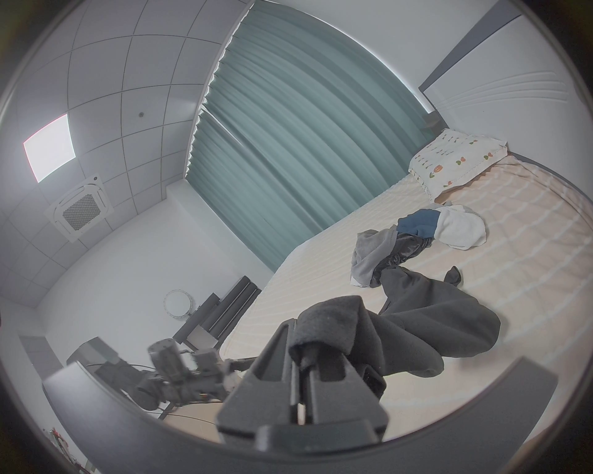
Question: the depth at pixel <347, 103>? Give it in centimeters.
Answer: 116.2 centimeters.

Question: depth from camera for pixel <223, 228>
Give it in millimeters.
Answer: 3020 millimeters.

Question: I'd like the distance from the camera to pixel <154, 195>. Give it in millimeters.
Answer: 2423 millimeters.

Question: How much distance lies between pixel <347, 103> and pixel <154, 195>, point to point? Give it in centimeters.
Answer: 350.2 centimeters.

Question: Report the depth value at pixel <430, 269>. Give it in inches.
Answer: 15.0 inches.

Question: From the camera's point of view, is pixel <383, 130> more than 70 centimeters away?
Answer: Yes.

